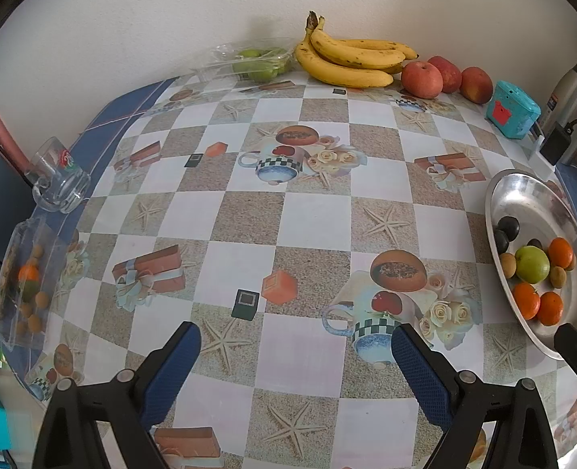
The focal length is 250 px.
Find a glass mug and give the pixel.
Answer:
(58,179)

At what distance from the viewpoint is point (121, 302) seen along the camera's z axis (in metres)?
0.210

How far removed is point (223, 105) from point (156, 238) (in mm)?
239

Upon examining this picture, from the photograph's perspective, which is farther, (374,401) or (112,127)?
(112,127)

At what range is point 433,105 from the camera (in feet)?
1.057

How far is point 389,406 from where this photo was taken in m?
0.146

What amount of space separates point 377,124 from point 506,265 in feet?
0.776

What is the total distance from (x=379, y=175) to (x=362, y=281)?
12.4 cm

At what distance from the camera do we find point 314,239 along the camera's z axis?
8.80 inches

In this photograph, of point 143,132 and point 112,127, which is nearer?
point 143,132

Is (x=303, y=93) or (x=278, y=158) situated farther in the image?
(x=303, y=93)

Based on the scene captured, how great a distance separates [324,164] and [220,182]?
11.9cm

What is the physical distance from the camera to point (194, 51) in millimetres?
433

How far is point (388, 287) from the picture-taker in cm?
19.4

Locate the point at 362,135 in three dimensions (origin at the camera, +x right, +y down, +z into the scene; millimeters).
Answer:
(93, -127, 288)

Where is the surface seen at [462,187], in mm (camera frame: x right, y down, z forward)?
(206, -60, 238)

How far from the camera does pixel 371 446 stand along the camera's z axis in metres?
0.130

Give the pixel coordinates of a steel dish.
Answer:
(531,195)

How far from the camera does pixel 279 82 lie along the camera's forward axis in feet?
1.244
